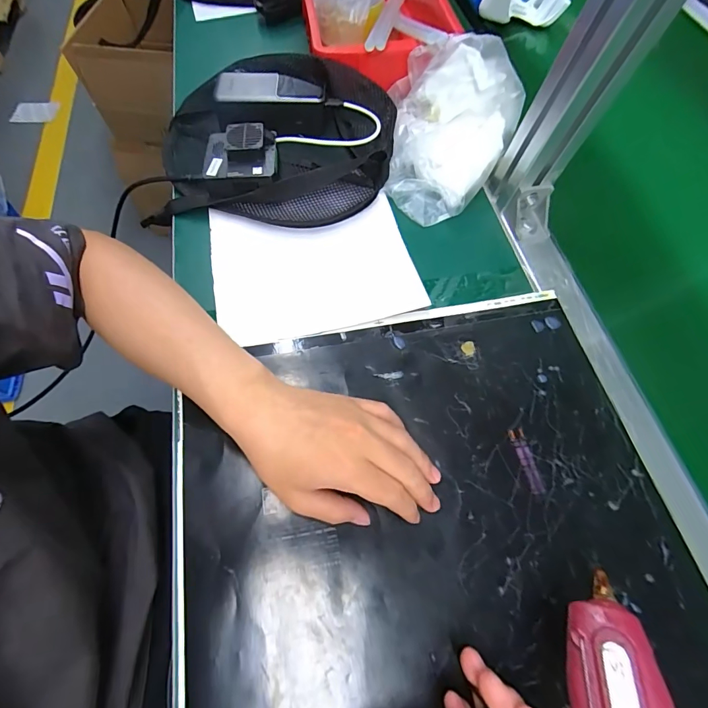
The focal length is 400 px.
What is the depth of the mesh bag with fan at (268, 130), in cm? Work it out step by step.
Endpoints: (163, 141), (393, 139)
True size: about 26.9 cm
Size in the image = sqrt((393 - 163)^2 + (141 - 139)^2) = 230 px
Distance from the camera = focal length * true size / size in the image = 400 * 26.9 / 230 = 46.8 cm
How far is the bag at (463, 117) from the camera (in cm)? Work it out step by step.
Endpoints: (500, 37), (398, 209)
True size: about 21.2 cm
Size in the image = sqrt((500 - 398)^2 + (209 - 37)^2) = 200 px
Distance from the camera = focal length * true size / size in the image = 400 * 21.2 / 200 = 42.4 cm
